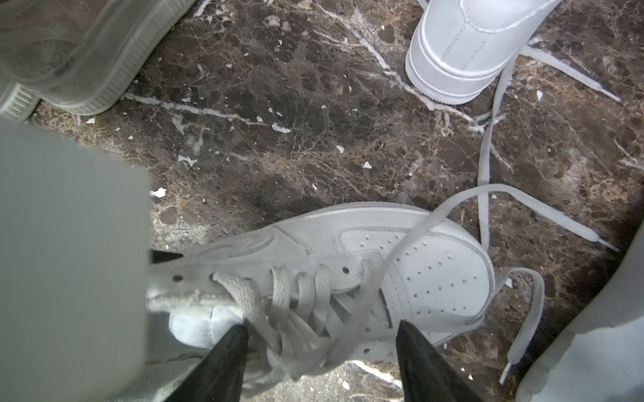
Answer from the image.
Suppose the shoe seen at (x=77, y=48) gets carried past the white perforated leather sneaker seen at (x=470, y=35) to its far side. Would it go right or left across the image?
A. right B. left
A.
To set a block down between the white perforated leather sneaker seen at (x=470, y=35) and the shoe seen at (x=77, y=48) in the image, which side of the white perforated leather sneaker seen at (x=470, y=35) should it go on, left or right?
A. left B. right
A.
